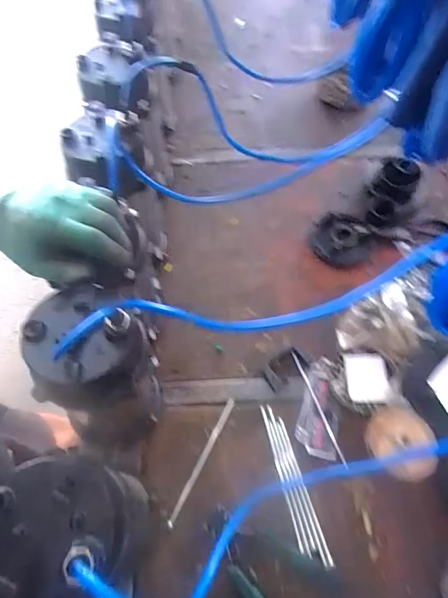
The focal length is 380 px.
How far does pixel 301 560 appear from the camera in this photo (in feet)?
1.605

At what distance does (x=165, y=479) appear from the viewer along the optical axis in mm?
543

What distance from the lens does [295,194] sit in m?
0.766

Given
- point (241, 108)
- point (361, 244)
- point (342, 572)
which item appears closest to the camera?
point (342, 572)

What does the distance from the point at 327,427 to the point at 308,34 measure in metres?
1.016

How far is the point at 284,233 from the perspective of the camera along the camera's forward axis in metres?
0.738

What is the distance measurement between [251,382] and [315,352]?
0.117 meters

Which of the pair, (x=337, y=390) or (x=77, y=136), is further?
(x=337, y=390)

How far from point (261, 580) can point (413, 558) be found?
0.199 meters

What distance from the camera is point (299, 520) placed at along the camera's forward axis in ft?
1.653

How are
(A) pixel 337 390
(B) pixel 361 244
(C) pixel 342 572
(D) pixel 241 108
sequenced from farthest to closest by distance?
(D) pixel 241 108 > (B) pixel 361 244 > (A) pixel 337 390 > (C) pixel 342 572

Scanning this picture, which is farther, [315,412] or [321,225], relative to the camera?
[321,225]

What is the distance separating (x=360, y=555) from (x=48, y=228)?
55.1 cm

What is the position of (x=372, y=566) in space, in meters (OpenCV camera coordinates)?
(0.192, 0.347, 0.492)

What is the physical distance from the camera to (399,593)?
0.477 metres

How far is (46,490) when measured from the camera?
11.98 inches

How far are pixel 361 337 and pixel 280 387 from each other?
0.152 m

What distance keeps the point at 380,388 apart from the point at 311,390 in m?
0.102

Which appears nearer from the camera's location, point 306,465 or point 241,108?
point 306,465

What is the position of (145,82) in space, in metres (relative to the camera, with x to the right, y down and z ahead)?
(-0.129, -0.356, 0.623)

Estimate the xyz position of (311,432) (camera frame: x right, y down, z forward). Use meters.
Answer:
(0.131, 0.198, 0.563)

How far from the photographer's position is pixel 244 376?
612mm

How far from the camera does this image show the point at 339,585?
0.485 meters
